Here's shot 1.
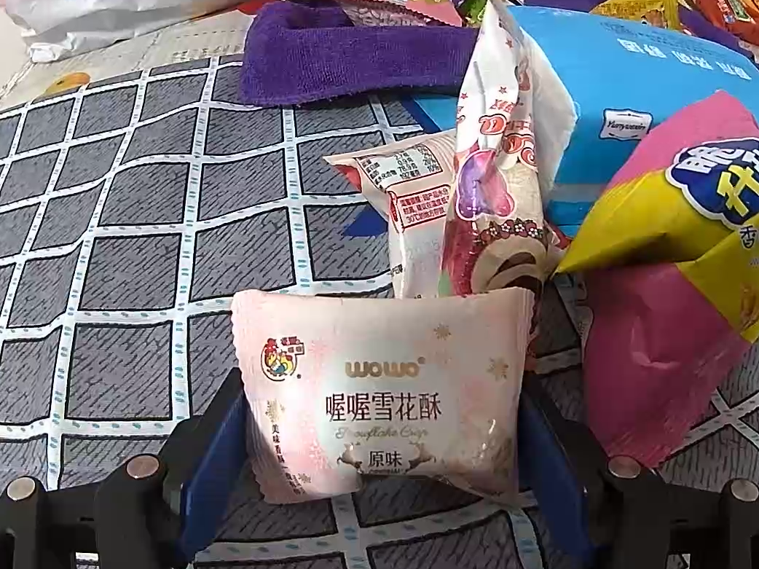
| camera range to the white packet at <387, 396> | 8.9 cm |
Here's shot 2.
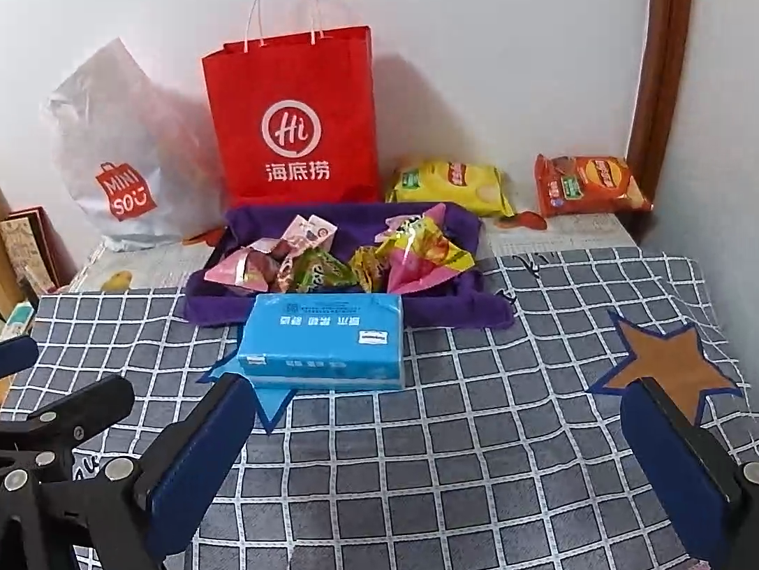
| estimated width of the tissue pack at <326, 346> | 9.4 cm |
